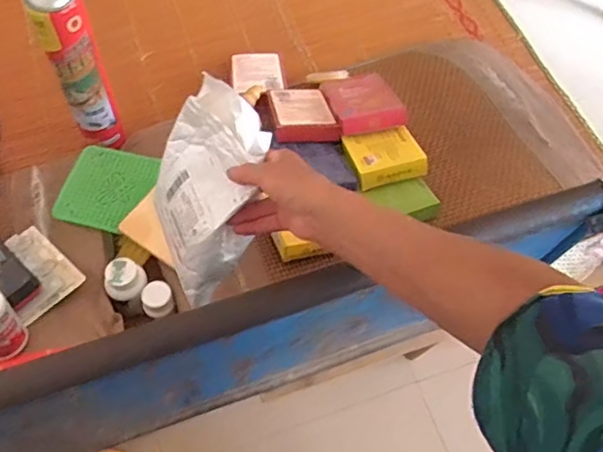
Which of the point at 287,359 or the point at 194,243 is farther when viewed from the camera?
the point at 287,359

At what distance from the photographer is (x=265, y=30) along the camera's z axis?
3.367 feet

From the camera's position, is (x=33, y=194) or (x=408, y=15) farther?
(x=408, y=15)

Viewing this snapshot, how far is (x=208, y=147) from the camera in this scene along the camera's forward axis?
55.8 cm

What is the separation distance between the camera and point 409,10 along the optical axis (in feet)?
3.46

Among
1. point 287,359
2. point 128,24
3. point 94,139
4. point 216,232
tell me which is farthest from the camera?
point 128,24

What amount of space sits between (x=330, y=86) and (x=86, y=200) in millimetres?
414

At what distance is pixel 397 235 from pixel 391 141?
1.242 feet

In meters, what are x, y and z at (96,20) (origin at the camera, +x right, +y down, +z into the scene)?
(-0.369, -0.371, 0.987)

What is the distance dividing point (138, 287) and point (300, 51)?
21.13 inches

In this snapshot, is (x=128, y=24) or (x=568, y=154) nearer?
(x=568, y=154)

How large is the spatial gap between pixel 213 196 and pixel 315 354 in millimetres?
307

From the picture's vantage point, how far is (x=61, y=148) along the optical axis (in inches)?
34.55

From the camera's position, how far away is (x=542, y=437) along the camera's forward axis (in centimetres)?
28.3

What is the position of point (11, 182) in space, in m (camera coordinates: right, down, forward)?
(-0.417, -0.063, 0.782)

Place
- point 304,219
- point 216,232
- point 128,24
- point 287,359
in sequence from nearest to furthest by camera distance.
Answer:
point 304,219, point 216,232, point 287,359, point 128,24

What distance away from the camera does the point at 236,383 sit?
747mm

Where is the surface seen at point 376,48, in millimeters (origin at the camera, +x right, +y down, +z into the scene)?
(138, -330, 1043)

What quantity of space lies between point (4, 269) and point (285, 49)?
605 millimetres

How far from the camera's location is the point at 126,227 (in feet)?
2.49

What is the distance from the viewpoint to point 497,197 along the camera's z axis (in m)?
0.81

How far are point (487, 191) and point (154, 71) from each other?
58.2cm

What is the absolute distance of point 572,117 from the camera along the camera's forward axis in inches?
37.79
